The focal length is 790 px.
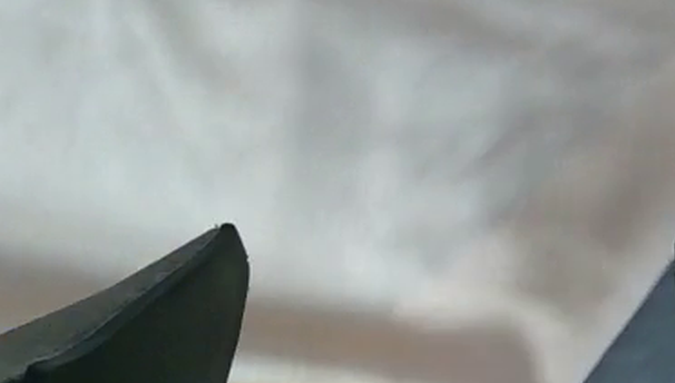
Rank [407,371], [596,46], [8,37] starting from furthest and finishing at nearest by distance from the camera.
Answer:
[8,37], [407,371], [596,46]

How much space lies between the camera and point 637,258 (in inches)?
8.42

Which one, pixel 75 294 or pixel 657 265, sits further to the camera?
pixel 75 294

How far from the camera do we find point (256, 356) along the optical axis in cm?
26.0

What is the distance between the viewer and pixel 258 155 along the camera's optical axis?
0.817 ft

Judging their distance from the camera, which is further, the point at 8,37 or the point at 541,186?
the point at 8,37

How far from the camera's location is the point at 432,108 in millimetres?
228

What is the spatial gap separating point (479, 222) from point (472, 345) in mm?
38

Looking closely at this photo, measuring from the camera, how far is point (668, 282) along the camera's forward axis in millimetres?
212

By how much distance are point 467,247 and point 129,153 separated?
113mm

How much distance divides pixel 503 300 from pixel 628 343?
0.126ft

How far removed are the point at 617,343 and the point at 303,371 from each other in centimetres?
9.8

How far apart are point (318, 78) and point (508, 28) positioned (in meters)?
0.059

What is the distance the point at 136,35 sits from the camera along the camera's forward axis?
257mm

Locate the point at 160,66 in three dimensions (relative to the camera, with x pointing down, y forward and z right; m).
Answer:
(-0.039, 0.256, -0.054)

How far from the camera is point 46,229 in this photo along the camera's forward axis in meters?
0.279

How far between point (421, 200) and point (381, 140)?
0.021 meters

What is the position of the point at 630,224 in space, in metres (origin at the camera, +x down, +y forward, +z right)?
(0.009, 0.213, 0.083)

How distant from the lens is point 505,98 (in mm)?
220

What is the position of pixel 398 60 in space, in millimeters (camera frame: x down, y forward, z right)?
(-38, 229, 19)

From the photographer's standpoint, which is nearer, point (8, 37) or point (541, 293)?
point (541, 293)

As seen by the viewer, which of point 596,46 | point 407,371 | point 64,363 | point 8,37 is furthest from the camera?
point 8,37

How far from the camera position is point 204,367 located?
131 millimetres
